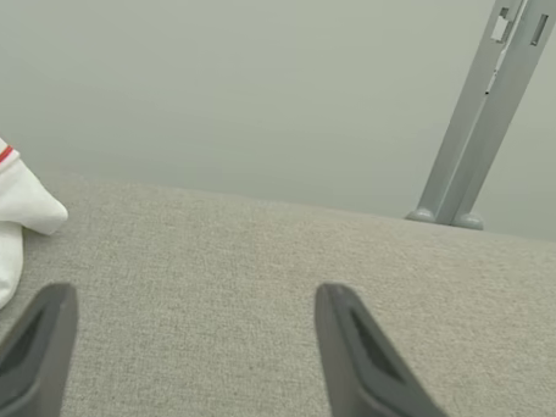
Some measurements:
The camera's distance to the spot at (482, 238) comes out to 20 inches.
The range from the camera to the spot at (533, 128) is 32 inches.
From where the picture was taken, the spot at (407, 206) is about 33 inches away.
